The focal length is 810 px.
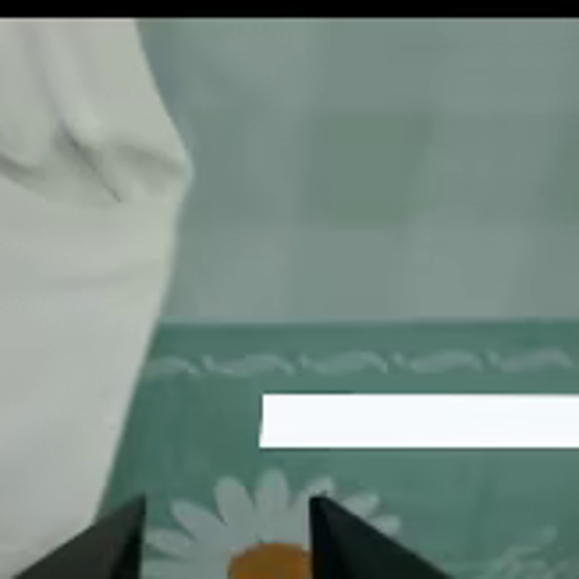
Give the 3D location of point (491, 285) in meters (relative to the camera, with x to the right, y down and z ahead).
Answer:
(0.075, -0.001, 0.311)

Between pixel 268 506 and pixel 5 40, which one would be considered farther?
pixel 268 506

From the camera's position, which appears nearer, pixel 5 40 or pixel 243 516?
pixel 5 40

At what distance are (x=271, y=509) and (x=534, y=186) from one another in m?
0.171

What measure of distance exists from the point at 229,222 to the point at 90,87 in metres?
0.063

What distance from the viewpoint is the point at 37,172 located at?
0.259 metres

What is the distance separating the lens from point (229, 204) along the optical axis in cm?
27.6

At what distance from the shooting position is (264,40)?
0.820 ft

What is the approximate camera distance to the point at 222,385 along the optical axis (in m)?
0.315

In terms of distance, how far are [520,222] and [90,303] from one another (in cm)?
15.5

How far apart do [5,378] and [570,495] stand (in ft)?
0.832

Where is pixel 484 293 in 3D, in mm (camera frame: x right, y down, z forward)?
(72, 2, 312)

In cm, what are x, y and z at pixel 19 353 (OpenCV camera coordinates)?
(-10.0, 2.4, 29.6)

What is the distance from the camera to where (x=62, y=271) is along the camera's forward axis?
0.280 metres

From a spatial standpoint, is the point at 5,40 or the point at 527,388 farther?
the point at 527,388

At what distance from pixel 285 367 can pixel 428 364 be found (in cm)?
5.6

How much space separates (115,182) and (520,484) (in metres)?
0.225

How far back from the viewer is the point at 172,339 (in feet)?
0.988

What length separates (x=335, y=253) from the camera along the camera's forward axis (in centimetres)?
29.3

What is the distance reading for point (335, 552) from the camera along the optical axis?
166 mm

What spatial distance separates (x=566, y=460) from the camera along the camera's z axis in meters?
0.363
